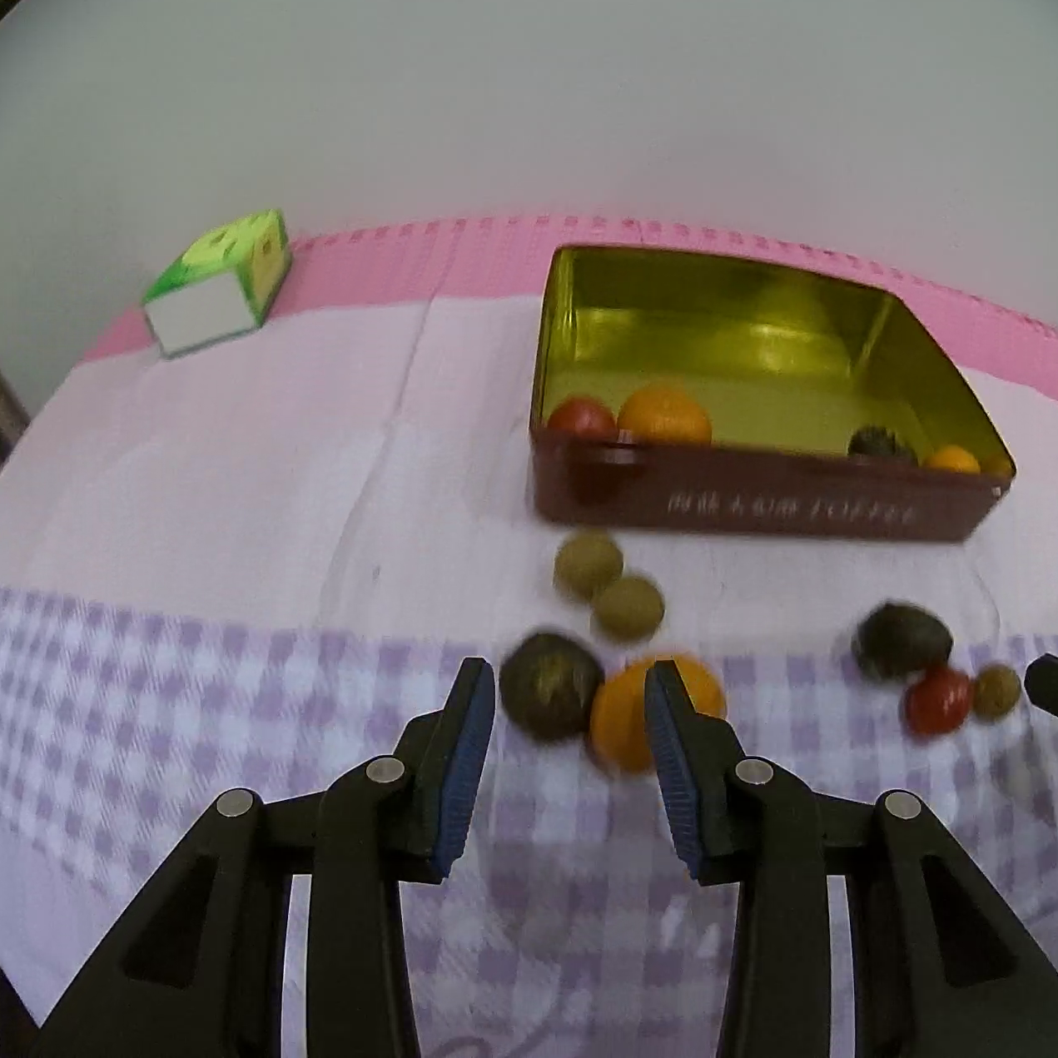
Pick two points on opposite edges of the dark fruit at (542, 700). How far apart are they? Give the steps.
Real size ≈ 3.5 cm
Endpoints: (531, 736), (563, 636)
Size in the image = √((563 - 531)² + (736 - 636)²) = 105 px
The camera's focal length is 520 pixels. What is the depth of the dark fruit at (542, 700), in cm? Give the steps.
Depth = focal length × real size / size in the image = 520 × 3.5 / 105 = 17.3 cm
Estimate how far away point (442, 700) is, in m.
0.172
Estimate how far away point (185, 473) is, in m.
0.232
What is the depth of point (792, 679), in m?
0.178
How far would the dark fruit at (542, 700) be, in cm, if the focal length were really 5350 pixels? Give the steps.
Depth = focal length × real size / size in the image = 5350 × 3.5 / 105 = 178.3 cm
